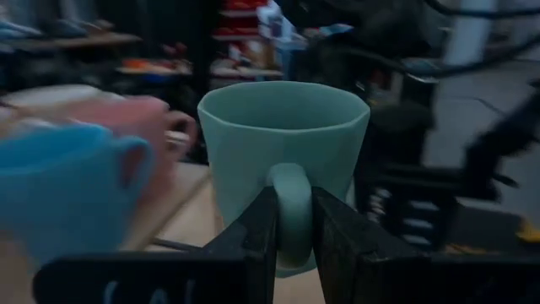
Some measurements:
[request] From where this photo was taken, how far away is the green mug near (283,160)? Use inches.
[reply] Its depth is about 4.7 inches.
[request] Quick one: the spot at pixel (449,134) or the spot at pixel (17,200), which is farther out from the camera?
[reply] The spot at pixel (449,134) is further.
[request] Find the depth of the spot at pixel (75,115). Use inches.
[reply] About 10.9 inches from the camera.
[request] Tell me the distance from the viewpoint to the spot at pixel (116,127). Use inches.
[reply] Roughly 9.3 inches from the viewpoint.
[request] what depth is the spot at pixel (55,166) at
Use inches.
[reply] It's 6.9 inches away.
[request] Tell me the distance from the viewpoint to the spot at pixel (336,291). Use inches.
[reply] About 2.9 inches.
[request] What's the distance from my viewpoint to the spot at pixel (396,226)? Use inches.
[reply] Roughly 23.4 inches from the viewpoint.
